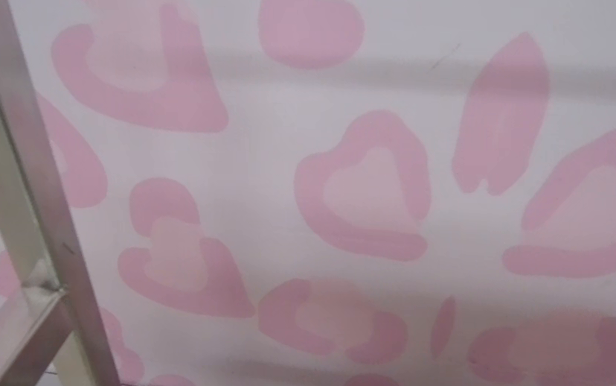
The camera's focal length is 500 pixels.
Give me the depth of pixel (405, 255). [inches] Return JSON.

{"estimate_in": 8.8}

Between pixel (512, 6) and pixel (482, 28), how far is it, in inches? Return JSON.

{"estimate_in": 0.4}

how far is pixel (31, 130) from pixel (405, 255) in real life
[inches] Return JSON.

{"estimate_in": 6.4}

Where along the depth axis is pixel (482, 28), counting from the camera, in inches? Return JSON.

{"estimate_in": 7.1}

